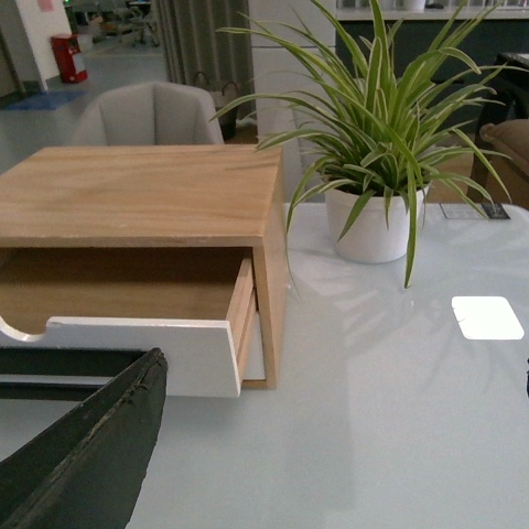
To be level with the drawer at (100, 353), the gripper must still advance 18.0 cm.
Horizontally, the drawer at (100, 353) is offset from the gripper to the left.
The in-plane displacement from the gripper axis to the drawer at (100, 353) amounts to 16.9 cm to the left and 15.2 cm down.
